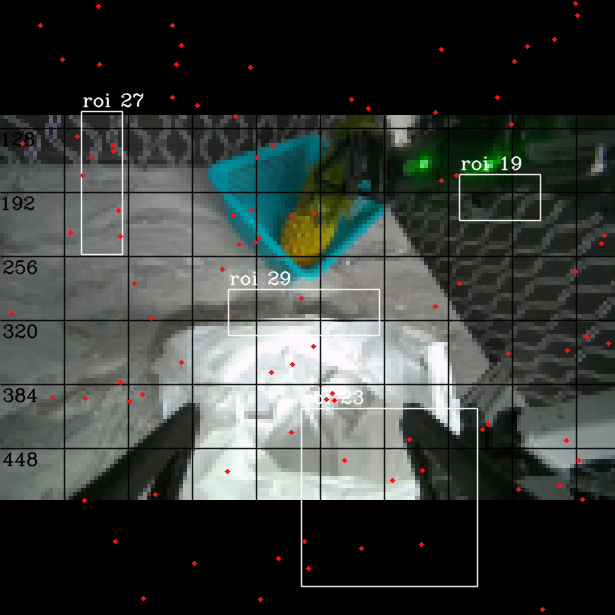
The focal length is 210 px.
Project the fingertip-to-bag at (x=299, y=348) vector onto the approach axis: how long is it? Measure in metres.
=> 0.197 meters
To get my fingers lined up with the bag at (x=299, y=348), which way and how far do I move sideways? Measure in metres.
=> left by 0.005 meters
